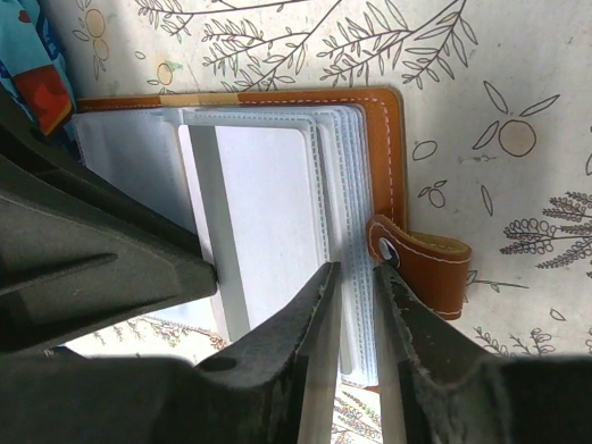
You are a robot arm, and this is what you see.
which one is more distant the spot at pixel (x=417, y=25) or the spot at pixel (x=190, y=44) The spot at pixel (x=190, y=44)
Does the spot at pixel (x=416, y=6) fall at a range of less than 7 centimeters from the camera? No
The spot at pixel (x=111, y=235) or the spot at pixel (x=190, y=208): which one is farther away from the camera? The spot at pixel (x=190, y=208)
Work out how far the spot at pixel (x=10, y=197) is from the camera's viewpoint. 15.8 centimeters
